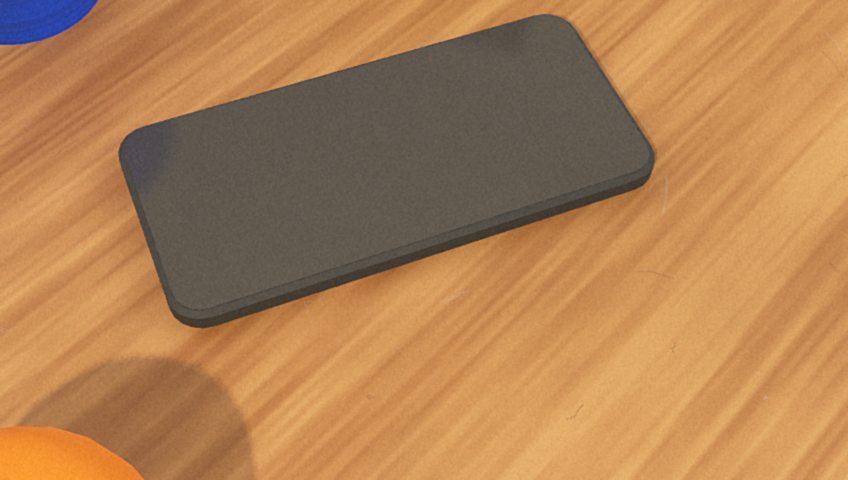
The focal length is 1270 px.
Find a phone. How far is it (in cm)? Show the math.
Location: (377, 167)
Opposite edges: (145, 237), (611, 85)
Size in pixels = √((611 − 145)² + (237 − 85)²) = 490 px
Real size ≈ 15.0 cm
Distance = focal length × real size / size in pixels = 1270 × 15.0 / 490 = 38.9 cm
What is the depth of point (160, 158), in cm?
37.6
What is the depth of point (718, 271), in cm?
36.7
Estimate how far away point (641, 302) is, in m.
0.360
